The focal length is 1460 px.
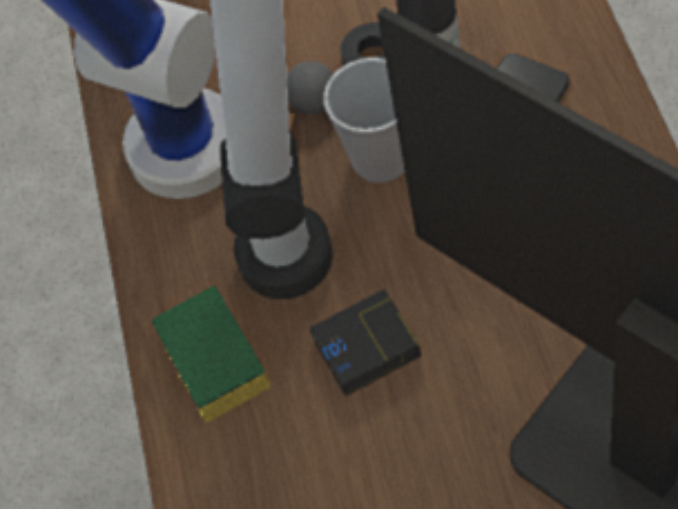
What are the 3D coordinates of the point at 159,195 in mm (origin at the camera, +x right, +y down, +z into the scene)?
(-189, -62, 1533)

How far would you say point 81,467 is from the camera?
2.39 meters

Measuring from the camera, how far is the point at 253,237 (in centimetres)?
136.1

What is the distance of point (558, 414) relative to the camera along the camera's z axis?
134.4cm

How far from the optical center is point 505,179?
109.2 centimetres

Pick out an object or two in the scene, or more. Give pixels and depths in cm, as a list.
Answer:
- cup (366, 110): 150.6 cm
- box (364, 342): 138.8 cm
- sponge (210, 353): 139.2 cm
- ball (308, 88): 151.9 cm

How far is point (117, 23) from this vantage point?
1.28 meters

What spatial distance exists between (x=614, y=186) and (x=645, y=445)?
31.9 cm

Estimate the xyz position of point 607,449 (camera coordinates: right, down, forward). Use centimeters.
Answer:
(24.0, 17.4, 132.1)

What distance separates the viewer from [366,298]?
4.632 feet

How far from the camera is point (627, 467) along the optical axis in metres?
1.29

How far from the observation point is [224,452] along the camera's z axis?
138.1cm
